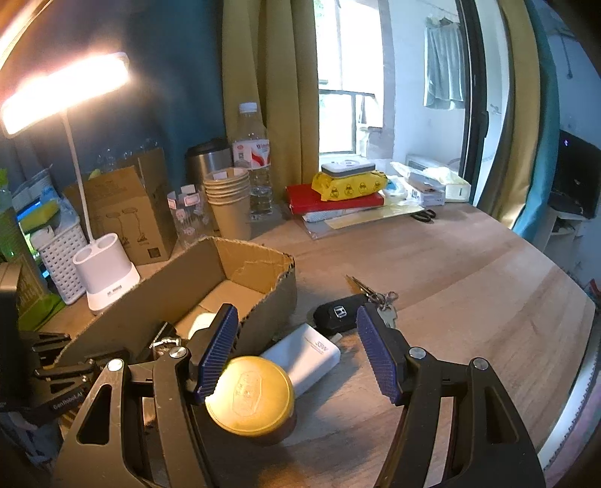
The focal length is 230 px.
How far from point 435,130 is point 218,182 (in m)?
2.475

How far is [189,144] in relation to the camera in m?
0.367

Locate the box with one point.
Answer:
(259, 300)

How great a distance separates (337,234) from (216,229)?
0.200 m

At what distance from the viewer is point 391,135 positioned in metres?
1.966

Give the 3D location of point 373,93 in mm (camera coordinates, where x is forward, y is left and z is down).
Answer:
(1816, -739, -1475)

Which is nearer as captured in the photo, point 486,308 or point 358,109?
point 486,308

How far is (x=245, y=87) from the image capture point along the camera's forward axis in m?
0.337

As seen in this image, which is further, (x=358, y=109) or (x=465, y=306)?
(x=358, y=109)

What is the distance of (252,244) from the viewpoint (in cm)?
24.7

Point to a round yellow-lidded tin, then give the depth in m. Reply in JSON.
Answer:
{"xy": [250, 400], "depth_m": 0.114}

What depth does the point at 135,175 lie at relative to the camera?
25.1cm

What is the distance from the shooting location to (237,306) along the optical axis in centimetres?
25.5

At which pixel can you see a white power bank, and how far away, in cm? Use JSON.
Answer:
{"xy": [304, 357], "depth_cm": 17.5}

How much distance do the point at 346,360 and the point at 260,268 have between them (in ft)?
0.439

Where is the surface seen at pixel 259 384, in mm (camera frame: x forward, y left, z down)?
(123, 23, 85)

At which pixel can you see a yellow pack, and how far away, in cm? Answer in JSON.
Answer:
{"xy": [349, 186], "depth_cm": 40.0}

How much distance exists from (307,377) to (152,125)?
0.439 m

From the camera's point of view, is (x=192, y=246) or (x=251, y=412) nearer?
(x=251, y=412)

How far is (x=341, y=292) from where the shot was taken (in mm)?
272

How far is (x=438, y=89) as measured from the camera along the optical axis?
119.2 centimetres
